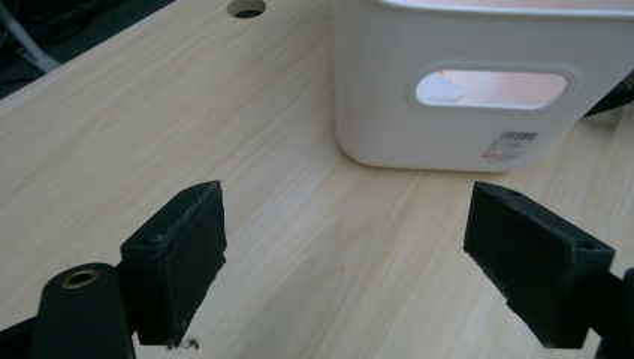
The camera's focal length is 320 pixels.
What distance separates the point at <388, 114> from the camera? 213 millimeters.
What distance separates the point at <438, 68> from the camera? 177 millimeters.
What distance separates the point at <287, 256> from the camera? 239 millimeters.
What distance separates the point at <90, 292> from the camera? 58 millimeters.
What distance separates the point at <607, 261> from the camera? 64 millimeters.
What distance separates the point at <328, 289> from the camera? 226 millimeters.
